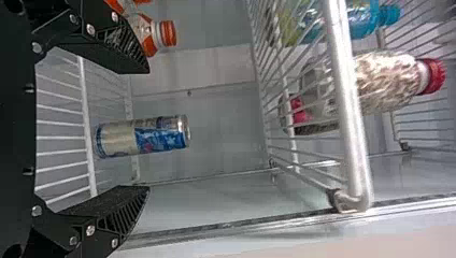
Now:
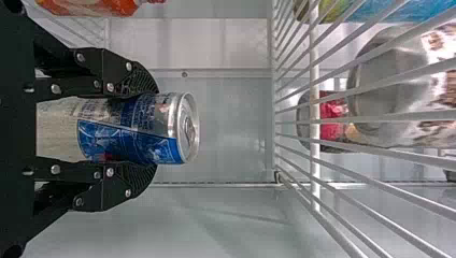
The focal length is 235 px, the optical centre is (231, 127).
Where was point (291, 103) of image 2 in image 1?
[274, 105]
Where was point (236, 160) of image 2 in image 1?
[238, 155]
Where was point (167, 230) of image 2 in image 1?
[198, 198]
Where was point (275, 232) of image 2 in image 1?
[271, 190]
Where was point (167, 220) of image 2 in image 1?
[196, 195]
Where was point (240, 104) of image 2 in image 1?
[236, 111]
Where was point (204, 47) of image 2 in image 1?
[204, 70]
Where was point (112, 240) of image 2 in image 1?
[165, 205]
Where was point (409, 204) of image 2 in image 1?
hidden
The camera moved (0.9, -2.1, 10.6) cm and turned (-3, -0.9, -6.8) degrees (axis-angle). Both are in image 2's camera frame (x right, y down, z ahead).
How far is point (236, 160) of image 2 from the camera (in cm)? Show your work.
Same point in image 1: (238, 155)
Lens distortion: small
Without the rotation = (238, 155) rotated by (3, 0.9, 6.8) degrees = (239, 143)
Disparity in y = 143 - 160 = -17 px
Pixels from centre = 143 - 127 = 16 px
Depth = (focal length * move down - pixels from centre * move ahead) / disparity = (235 * (-2.1) - 16 * 10.6) / (-17) = (-493.5 - 169.6) / (-17) = -663.1 / (-17) = 39.0 cm
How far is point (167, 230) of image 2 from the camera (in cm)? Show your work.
Same point in image 1: (198, 198)
Lens distortion: small
Without the rotation = (198, 198) rotated by (3, 0.9, 6.8) degrees = (195, 181)
Disparity in y = 181 - 230 = -49 px
Pixels from centre = 181 - 127 = 54 px
Depth = (focal length * move down - pixels from centre * move ahead) / disparity = (235 * (-2.1) - 54 * 10.6) / (-49) = (-493.5 - 572.4) / (-49) = -1065.9 / (-49) = 21.8 cm
